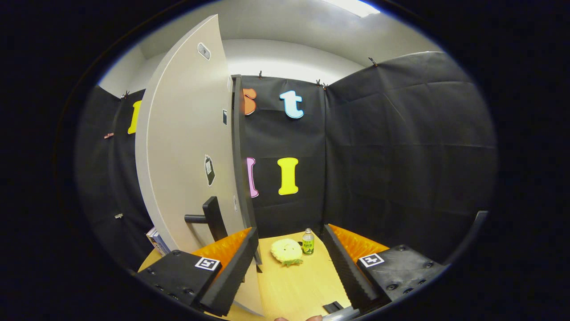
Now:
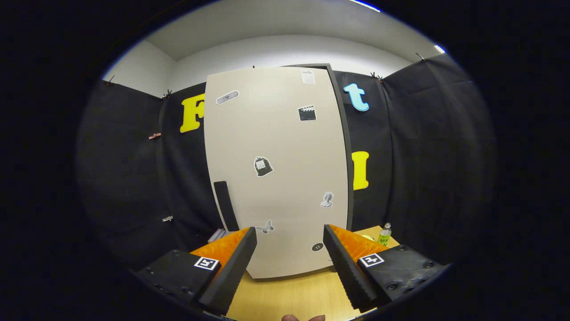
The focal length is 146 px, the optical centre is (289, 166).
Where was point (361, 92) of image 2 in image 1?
[298, 99]
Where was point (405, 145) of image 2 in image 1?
[339, 152]
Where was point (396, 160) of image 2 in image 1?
[329, 167]
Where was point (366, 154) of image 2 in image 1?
[295, 160]
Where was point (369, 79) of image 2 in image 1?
[312, 86]
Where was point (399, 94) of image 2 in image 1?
[339, 101]
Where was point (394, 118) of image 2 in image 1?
[331, 125]
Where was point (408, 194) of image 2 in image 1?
[342, 201]
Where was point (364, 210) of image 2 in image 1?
[296, 216]
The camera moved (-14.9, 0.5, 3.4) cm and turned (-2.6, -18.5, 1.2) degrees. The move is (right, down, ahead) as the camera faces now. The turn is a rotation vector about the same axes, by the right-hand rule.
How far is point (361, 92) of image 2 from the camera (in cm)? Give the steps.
Match in image 1: (298, 99)
Lens distortion: too large to triangulate
Depth ~ 74.3 cm
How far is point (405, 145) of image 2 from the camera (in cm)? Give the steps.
Match in image 1: (339, 152)
Lens distortion: too large to triangulate
Depth ~ 66.1 cm
